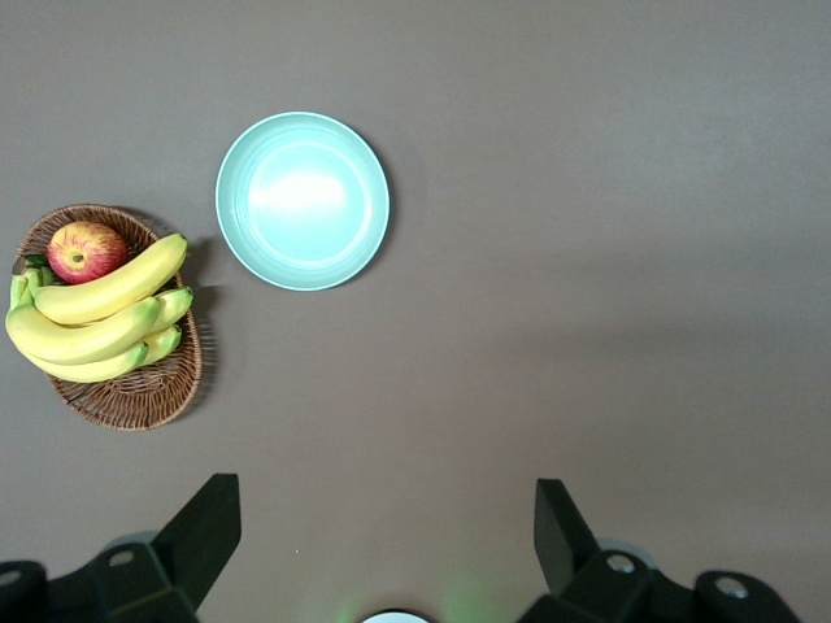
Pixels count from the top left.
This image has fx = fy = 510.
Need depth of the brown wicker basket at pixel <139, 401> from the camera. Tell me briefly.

Estimated at 63.9 cm.

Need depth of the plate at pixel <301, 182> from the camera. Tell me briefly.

Estimated at 57.9 cm.

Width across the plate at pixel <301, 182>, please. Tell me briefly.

Probably around 19.7 cm.

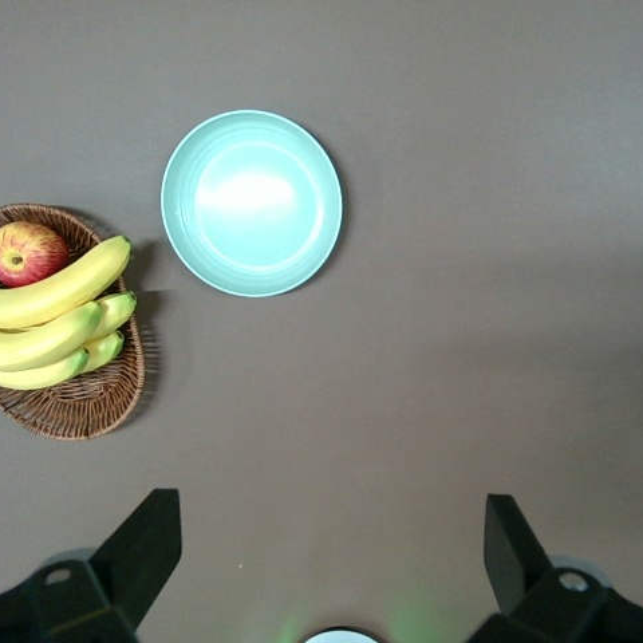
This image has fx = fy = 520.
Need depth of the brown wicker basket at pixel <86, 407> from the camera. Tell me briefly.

Estimated at 63.5 cm.

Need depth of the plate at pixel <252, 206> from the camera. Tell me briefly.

Estimated at 57.8 cm.

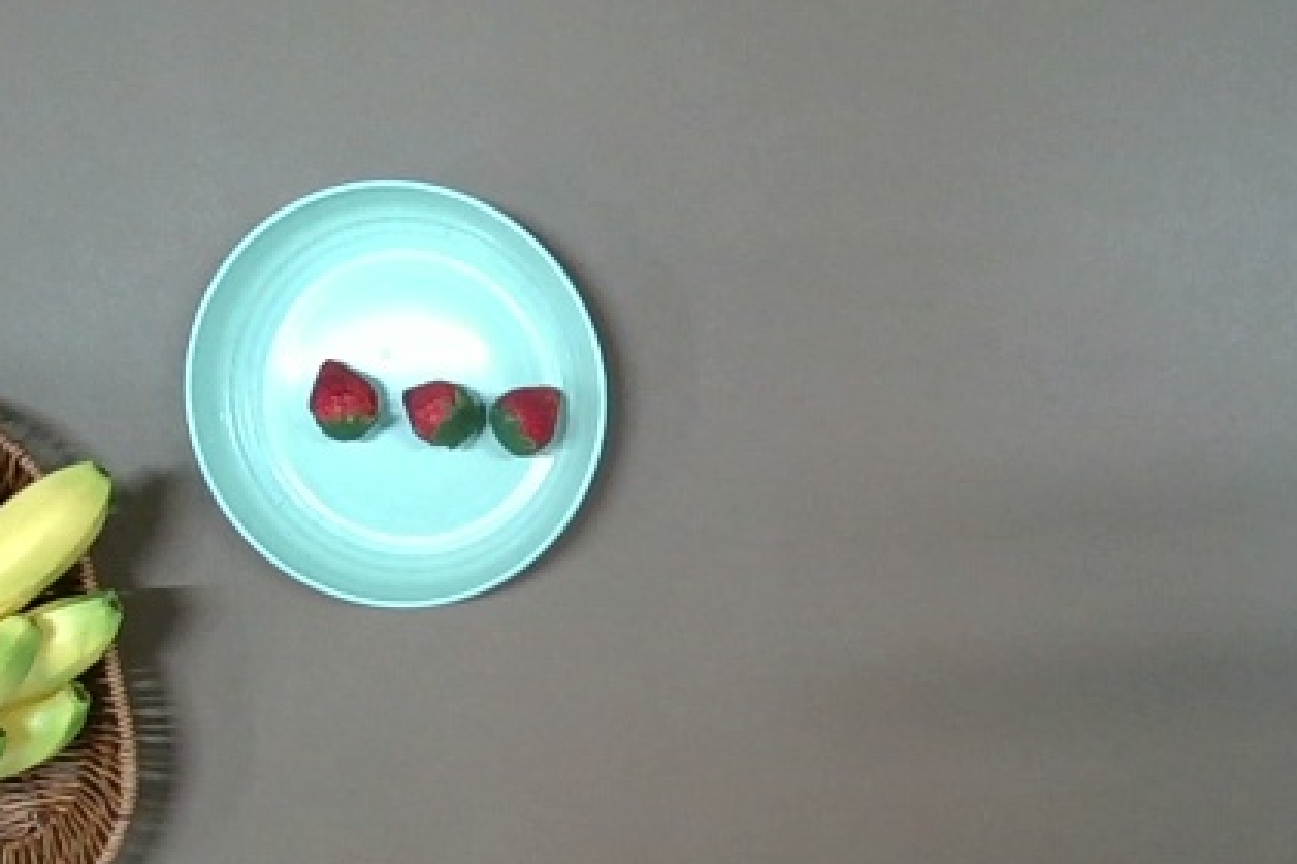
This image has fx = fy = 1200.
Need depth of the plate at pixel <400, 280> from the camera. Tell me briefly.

Estimated at 56.9 cm.

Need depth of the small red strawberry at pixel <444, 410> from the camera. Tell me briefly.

Estimated at 55.4 cm.

